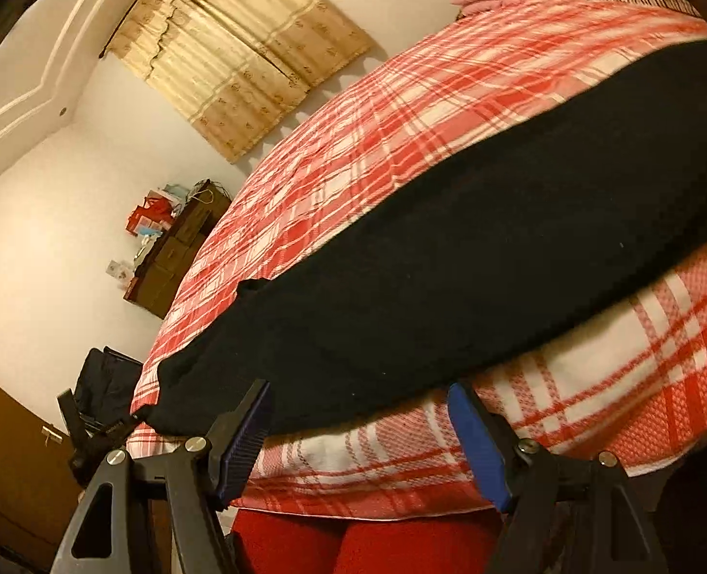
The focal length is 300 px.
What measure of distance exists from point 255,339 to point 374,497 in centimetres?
17.5

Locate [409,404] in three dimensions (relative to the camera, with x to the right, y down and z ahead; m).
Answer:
(0.030, 0.062, 0.147)

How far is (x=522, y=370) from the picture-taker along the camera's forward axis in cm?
11.5

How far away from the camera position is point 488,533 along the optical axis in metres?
0.132

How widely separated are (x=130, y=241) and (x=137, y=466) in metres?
2.683

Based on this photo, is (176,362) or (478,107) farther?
(176,362)

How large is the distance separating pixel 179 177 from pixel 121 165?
2.269 feet

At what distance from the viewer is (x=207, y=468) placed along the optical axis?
68 millimetres

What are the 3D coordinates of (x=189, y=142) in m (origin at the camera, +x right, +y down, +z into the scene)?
(-1.464, -1.323, 2.173)

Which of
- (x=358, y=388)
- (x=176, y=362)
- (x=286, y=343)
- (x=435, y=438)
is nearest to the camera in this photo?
(x=435, y=438)

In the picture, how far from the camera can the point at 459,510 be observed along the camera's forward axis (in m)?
0.133

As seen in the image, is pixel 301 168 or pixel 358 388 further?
pixel 301 168

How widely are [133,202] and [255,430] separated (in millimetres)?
2955

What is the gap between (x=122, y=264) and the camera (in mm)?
1728

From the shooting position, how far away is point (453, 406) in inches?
4.25

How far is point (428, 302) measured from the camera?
0.161 meters

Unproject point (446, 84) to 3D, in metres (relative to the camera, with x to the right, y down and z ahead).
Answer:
(0.138, -0.312, 0.363)

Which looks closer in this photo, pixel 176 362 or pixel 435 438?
pixel 435 438

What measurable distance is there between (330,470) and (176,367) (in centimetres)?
30.8

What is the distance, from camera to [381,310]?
0.593ft

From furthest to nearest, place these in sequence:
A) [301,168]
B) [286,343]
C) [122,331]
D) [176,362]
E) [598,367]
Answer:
[122,331] → [301,168] → [176,362] → [286,343] → [598,367]

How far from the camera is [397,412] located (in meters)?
0.150

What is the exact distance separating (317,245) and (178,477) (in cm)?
26.4
